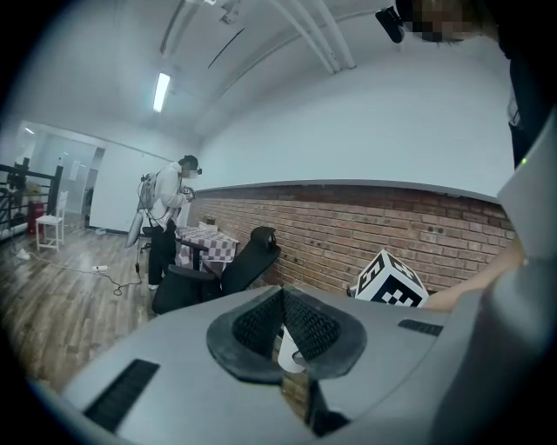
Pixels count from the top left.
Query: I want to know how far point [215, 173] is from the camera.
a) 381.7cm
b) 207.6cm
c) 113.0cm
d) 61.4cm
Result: b
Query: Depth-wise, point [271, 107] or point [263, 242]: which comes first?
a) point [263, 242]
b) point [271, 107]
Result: a
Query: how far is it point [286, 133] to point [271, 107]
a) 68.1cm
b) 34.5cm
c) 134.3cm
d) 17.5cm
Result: a
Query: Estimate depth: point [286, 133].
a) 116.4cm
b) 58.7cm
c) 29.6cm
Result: a
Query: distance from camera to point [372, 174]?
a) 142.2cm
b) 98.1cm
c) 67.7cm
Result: c
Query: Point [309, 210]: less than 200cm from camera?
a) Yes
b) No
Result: a
